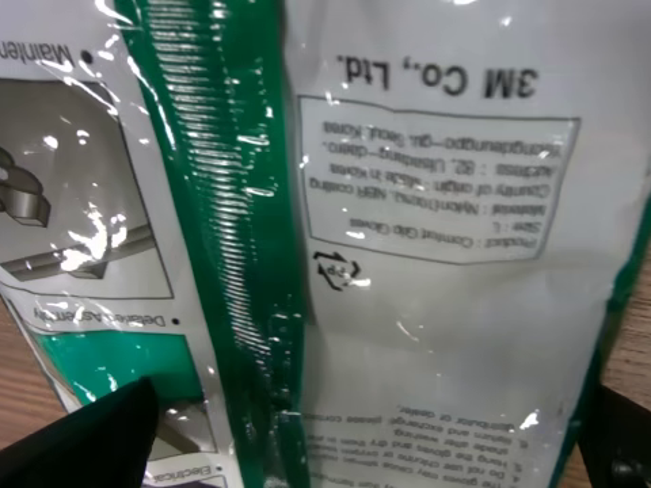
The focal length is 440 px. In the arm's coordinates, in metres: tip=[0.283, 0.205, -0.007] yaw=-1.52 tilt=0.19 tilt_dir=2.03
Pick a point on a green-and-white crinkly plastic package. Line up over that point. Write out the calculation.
Green-and-white crinkly plastic package: at (304, 201)
Spot straight below the gripper: (366, 403)
Error right in the image ~ -0.011 m
Error up in the image ~ 0.048 m
Image right, in the arm's axes = (cos(yaw), sin(yaw)) = (cos(-1.52), sin(-1.52)) = (0.051, -0.999)
Image up, in the arm's axes = (-sin(yaw), cos(yaw)) = (0.999, 0.051)
Move = error right * image right + error up * image up = -0.011 * (0.051, -0.999) + 0.048 * (0.999, 0.051) = (0.047, 0.013) m
Goal = tip + move = (0.283, 0.205) + (0.047, 0.013) = (0.330, 0.218) m
Distance to move = sqrt(0.047**2 + 0.013**2) = 0.049 m
Lined up already (within 0.02 m)? 0.049 >= 0.02, so no
